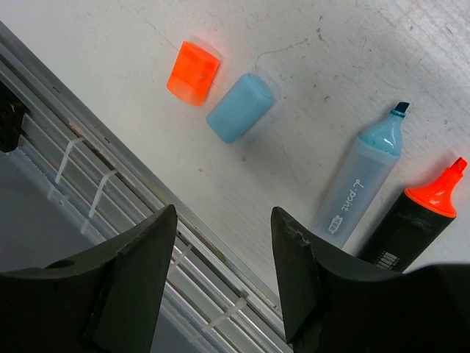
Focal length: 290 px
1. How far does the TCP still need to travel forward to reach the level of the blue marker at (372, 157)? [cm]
Roughly 2.3 cm.
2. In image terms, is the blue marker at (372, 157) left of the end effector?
No.
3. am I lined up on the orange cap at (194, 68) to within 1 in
No.
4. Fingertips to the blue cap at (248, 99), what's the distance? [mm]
Roughly 65 mm.
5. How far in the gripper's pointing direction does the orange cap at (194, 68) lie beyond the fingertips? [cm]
Roughly 8.3 cm.
